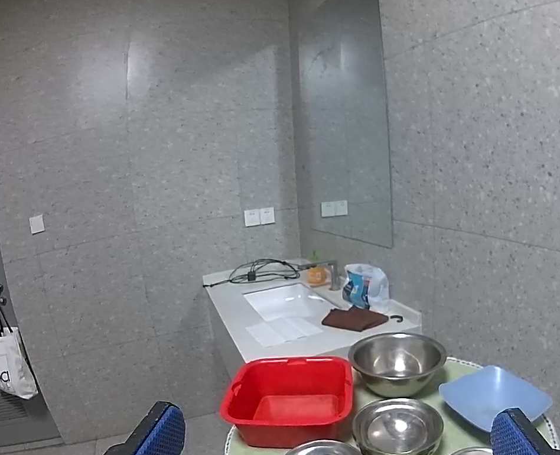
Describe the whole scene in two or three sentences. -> A white counter with a sink stands in the corner of a room with grey speckled walls, and a mirror hangs on the wall beside it. A black cable, a brown cloth and a plastic bag lie on the counter. In front is a light green table with a red tub, shiny metal bowls and a light blue dish, and blue gripper fingers show at the bottom edge.
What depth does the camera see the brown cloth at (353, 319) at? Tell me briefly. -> Its depth is about 1214 mm.
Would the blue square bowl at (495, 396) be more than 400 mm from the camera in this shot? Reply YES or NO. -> YES
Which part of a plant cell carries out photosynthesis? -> The chloroplast carries out photosynthesis.
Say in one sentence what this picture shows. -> A washroom-like space with grey speckled walls, a white sink counter under a mirror, and a table in front holding a red tub, metal bowls and a light blue dish.
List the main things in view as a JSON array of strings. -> ["red plastic tub", "metal bowls", "light blue square dish", "table with a light green top", "white sink counter", "sink", "faucet", "brown cloth", "black cable", "plastic bag", "mirror", "wall switches or sockets", "white bag"]
